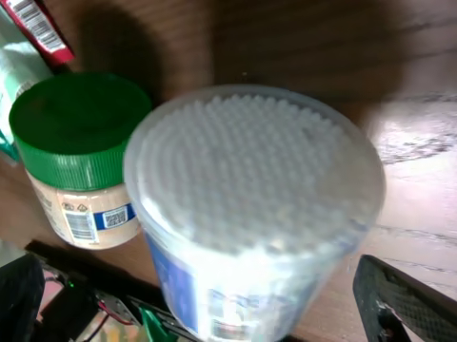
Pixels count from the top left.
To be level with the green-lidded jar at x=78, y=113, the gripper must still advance 2.7 inches.
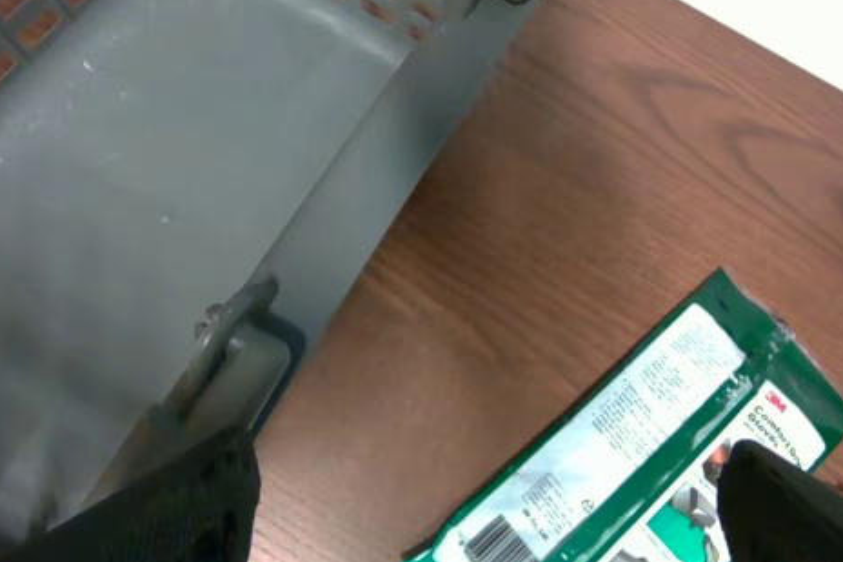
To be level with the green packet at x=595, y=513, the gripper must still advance 7.2 inches.
